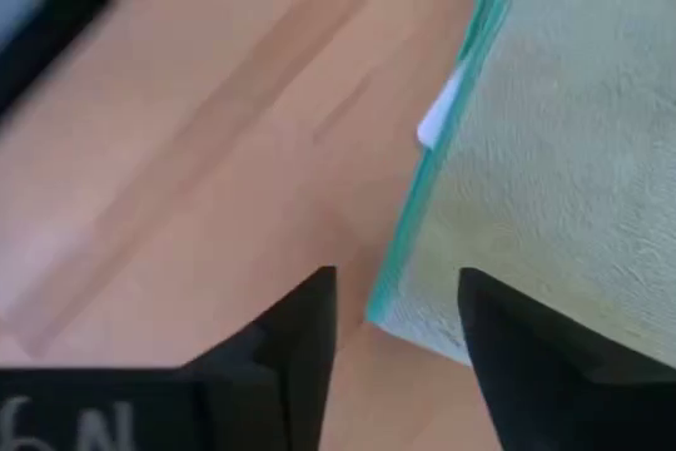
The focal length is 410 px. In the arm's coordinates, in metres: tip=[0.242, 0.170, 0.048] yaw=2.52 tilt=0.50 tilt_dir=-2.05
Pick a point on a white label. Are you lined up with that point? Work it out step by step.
White label: at (435, 119)
Spot straight below the gripper: (389, 289)
Gap right in the image ≈ 0.020 m
Gap up in the image ≈ 0.071 m
Image right, in the arm's axes = (cos(yaw), sin(yaw)) = (cos(2.52), sin(2.52)) = (-0.813, 0.582)
Image up, in the arm's axes = (-sin(yaw), cos(yaw)) = (-0.582, -0.813)
Move = gap right × image right + gap up × image up = 0.020 × (-0.813, 0.582) + 0.071 × (-0.582, -0.813) = (-0.058, -0.046) m
Target = tip + move = (0.242, 0.170) + (-0.058, -0.046) = (0.184, 0.124) m
Length of the move = √((-0.058)² + (-0.046)²) = 0.074 m
Lined up (within 0.02 m)? 0.074 ≥ 0.02, so no
